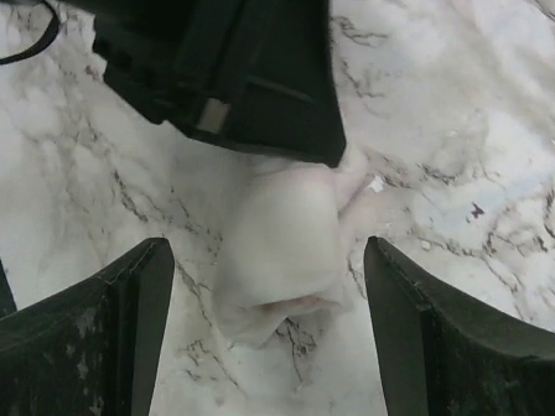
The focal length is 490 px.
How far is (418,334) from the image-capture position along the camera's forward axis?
0.086 m

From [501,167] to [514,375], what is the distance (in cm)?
19.3

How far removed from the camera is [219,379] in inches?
8.45

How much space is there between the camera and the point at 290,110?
17.7cm

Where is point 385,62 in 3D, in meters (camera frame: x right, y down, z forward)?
(0.054, -0.072, 0.236)

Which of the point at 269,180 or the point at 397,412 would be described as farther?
the point at 269,180

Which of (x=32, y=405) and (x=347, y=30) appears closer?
(x=32, y=405)

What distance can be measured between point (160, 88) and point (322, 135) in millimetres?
80

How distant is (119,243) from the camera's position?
0.756ft

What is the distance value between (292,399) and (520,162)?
0.148 metres

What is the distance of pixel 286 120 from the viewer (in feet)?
0.583

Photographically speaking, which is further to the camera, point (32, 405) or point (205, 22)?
point (205, 22)

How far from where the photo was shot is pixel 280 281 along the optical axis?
18.5 cm

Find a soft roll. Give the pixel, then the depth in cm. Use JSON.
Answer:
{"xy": [284, 251], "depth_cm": 18.8}

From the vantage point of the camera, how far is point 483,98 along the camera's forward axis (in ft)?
0.750

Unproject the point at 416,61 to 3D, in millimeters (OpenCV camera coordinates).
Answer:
(69, -72, 235)

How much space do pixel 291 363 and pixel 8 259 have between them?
5.62 inches

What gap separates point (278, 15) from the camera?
6.06 inches
